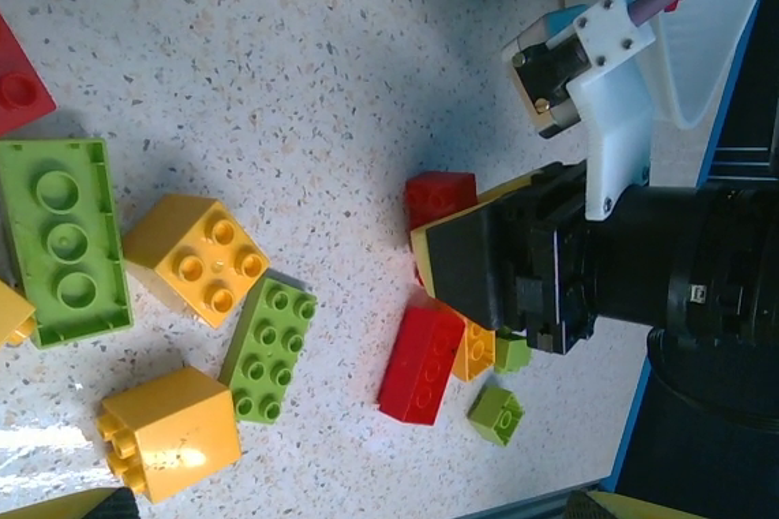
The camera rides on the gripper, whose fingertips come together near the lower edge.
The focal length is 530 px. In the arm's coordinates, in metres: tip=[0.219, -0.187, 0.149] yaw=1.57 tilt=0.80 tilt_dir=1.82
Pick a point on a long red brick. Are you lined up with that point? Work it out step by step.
Long red brick: pixel (424, 363)
Going straight down, the gripper lands at: (89, 346)
Offset right in the image ≈ 0.171 m
Offset up in the image ≈ -0.050 m
Image right, in the arm's axes = (cos(yaw), sin(yaw)) = (cos(1.57), sin(1.57)) = (0.001, 1.000)
Image up, in the arm's axes = (-sin(yaw), cos(yaw)) = (-1.000, 0.001)
Move = offset right · image right + offset up · image up = 0.171 · (0.001, 1.000) + (-0.050) · (-1.000, 0.001) = (0.050, 0.171) m
Target = tip + move = (0.219, -0.187) + (0.050, 0.171) = (0.269, -0.016) m
Distance to move = √(0.050² + 0.171²) = 0.178 m
Lined up (within 0.02 m)? 0.178 ≥ 0.02, so no
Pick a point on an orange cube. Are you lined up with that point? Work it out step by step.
Orange cube: pixel (168, 432)
Going straight down, the gripper lands at: (89, 346)
Offset right in the image ≈ 0.016 m
Offset up in the image ≈ -0.032 m
Image right, in the arm's axes = (cos(yaw), sin(yaw)) = (cos(1.57), sin(1.57)) = (0.001, 1.000)
Image up, in the arm's axes = (-sin(yaw), cos(yaw)) = (-1.000, 0.001)
Move = offset right · image right + offset up · image up = 0.016 · (0.001, 1.000) + (-0.032) · (-1.000, 0.001) = (0.032, 0.016) m
Target = tip + move = (0.219, -0.187) + (0.032, 0.016) = (0.251, -0.171) m
Distance to move = √(0.032² + 0.016²) = 0.036 m
Lined up (within 0.02 m)? 0.036 ≥ 0.02, so no
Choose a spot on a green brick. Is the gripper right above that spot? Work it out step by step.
Green brick: pixel (268, 351)
Going straight down, the gripper lands at: (89, 346)
Offset right in the image ≈ 0.075 m
Offset up in the image ≈ -0.022 m
Image right, in the arm's axes = (cos(yaw), sin(yaw)) = (cos(1.57), sin(1.57)) = (0.001, 1.000)
Image up, in the arm's axes = (-sin(yaw), cos(yaw)) = (-1.000, 0.001)
Move = offset right · image right + offset up · image up = 0.075 · (0.001, 1.000) + (-0.022) · (-1.000, 0.001) = (0.022, 0.075) m
Target = tip + move = (0.219, -0.187) + (0.022, 0.075) = (0.241, -0.112) m
Distance to move = √(0.022² + 0.075²) = 0.078 m
Lined up (within 0.02 m)? 0.078 ≥ 0.02, so no
